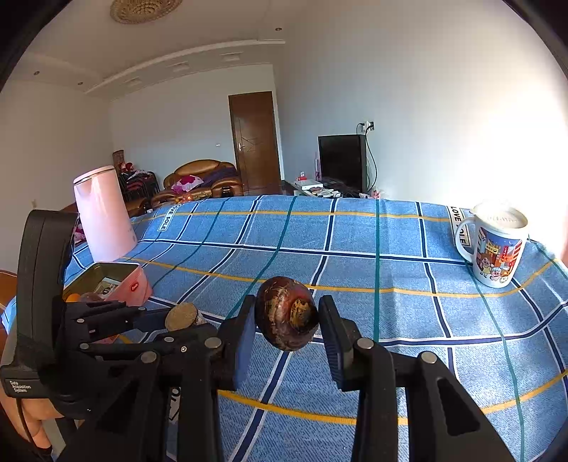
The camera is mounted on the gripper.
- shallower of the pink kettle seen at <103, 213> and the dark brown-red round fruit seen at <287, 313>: The dark brown-red round fruit.
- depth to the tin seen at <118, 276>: 29.0 centimetres.
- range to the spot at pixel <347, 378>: 6.4 centimetres.
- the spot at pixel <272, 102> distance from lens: 376.2 centimetres.
